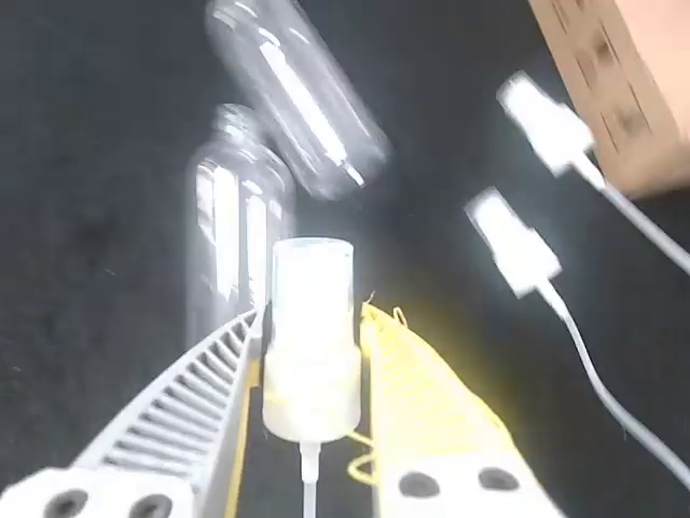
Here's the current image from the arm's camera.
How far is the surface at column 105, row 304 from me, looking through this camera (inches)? About 8.7 inches.
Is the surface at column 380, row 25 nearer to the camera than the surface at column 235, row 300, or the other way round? The surface at column 235, row 300, by the look of it.
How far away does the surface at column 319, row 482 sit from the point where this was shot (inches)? It's about 8.2 inches away.
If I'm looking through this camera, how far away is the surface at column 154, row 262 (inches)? Close to 8.9 inches.
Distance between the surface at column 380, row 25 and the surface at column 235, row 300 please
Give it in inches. About 6.2 inches.
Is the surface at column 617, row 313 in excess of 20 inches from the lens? Nope.
